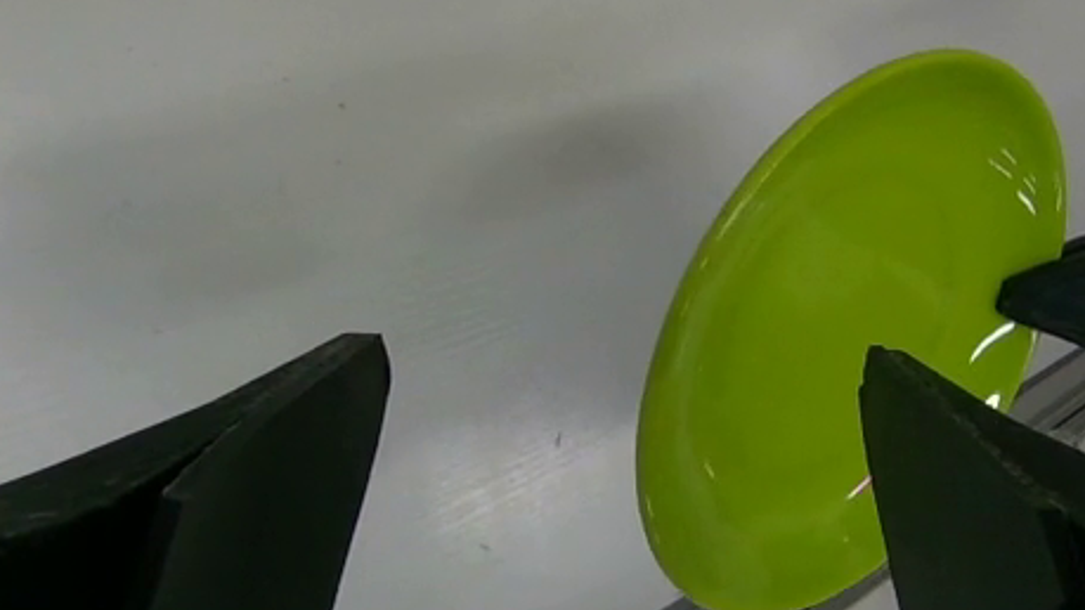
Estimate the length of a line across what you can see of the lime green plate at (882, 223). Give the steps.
Physical size ~ 14.5 cm
Edge pixels: (660, 560), (1037, 93)
Apparent size = sqrt((1037 - 660)**2 + (560 - 93)**2) = 600 px
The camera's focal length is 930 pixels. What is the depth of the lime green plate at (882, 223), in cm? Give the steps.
Depth = focal length * physical size / apparent size = 930 * 14.5 / 600 = 22.5 cm
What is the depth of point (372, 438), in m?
0.146
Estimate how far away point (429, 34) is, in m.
0.397
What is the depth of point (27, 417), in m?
0.318
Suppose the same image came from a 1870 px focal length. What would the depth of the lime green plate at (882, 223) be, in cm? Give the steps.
Depth = focal length * physical size / apparent size = 1870 * 14.5 / 600 = 45.2 cm
